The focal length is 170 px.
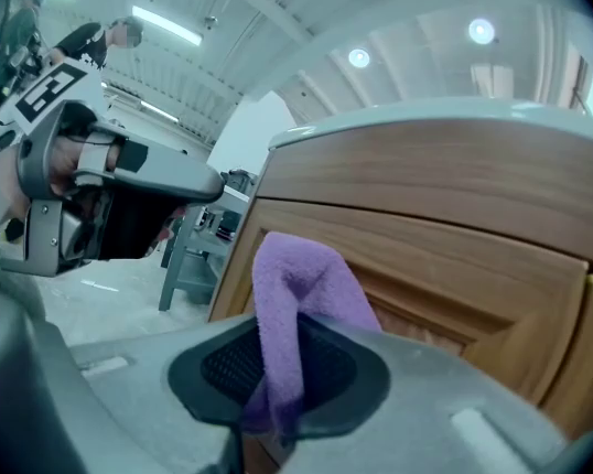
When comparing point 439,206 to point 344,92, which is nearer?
point 439,206

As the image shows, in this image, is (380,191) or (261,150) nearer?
(380,191)

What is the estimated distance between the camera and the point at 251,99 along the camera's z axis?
7.943ft

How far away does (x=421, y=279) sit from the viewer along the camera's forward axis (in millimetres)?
72

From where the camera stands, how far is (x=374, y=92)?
330.0 cm

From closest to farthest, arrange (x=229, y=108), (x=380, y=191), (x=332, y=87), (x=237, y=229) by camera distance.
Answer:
(x=380, y=191) → (x=237, y=229) → (x=229, y=108) → (x=332, y=87)

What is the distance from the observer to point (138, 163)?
2.79 inches

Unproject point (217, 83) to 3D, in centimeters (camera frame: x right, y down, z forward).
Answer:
(-142.3, -284.8, 217.8)

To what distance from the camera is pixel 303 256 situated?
0.096 meters

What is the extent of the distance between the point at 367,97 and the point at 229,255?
542.8 cm

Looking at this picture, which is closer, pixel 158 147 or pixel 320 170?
pixel 158 147

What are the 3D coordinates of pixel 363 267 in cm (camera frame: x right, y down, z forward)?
(4.0, 1.8, 9.6)

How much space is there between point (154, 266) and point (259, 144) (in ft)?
9.374

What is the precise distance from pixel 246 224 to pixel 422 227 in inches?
7.21

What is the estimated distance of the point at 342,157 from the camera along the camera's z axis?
12.5 centimetres

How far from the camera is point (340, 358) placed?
6.5cm

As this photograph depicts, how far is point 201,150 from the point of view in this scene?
14.582 ft

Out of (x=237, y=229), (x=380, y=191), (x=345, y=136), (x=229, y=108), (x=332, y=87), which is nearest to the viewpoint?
(x=380, y=191)

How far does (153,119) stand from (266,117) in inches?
141.87

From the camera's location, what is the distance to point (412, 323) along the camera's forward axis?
2.87 inches

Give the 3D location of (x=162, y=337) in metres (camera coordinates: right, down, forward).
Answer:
(-0.056, 0.044, 0.052)

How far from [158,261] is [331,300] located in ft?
5.750

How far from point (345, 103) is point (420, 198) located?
5.303m
